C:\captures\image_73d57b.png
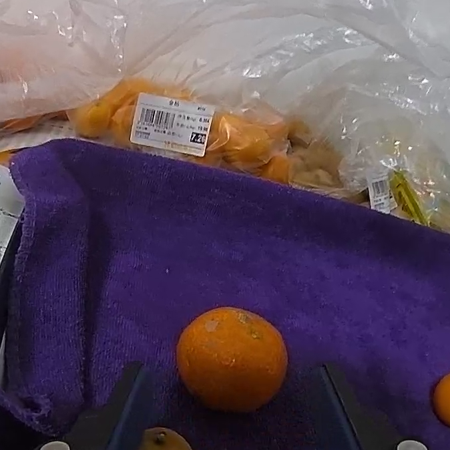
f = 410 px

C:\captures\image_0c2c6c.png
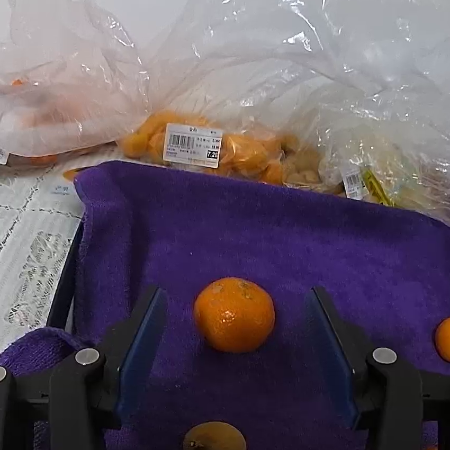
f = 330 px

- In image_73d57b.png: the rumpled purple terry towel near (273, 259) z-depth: 23.9 cm.
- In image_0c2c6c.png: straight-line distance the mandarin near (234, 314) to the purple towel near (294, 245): 11.7 cm.
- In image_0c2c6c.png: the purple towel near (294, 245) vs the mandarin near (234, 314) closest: The mandarin.
